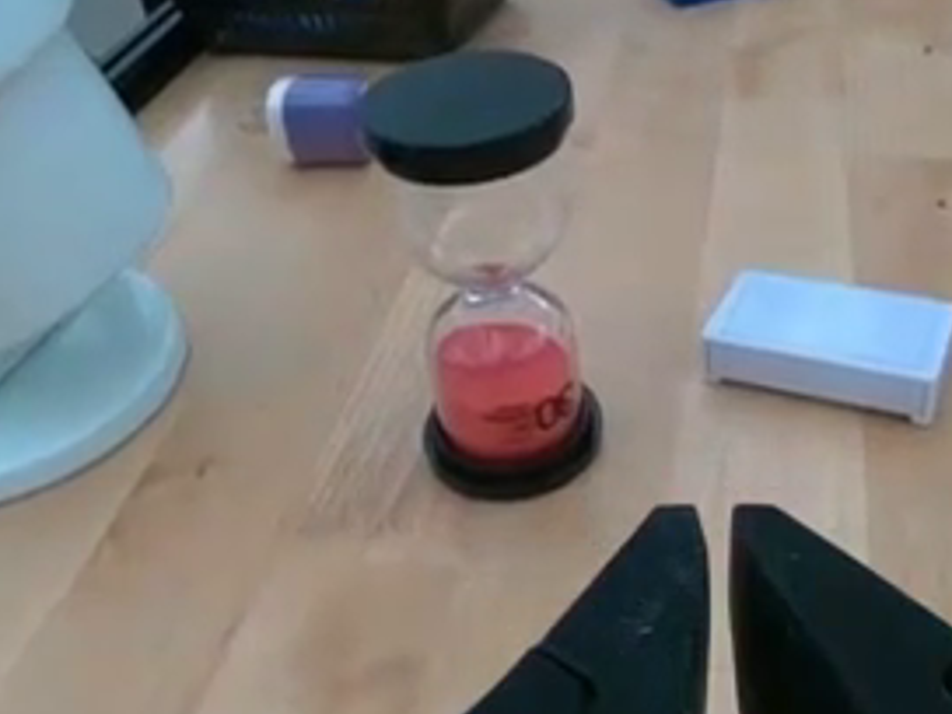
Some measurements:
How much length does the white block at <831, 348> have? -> The span of the white block at <831, 348> along its longest direction is 6.3 cm.
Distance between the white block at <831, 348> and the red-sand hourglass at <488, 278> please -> Taking depth into account, the white block at <831, 348> and the red-sand hourglass at <488, 278> are 9.2 cm apart.
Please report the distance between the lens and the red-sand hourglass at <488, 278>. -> The red-sand hourglass at <488, 278> lies at roughly 25.5 cm from the camera.
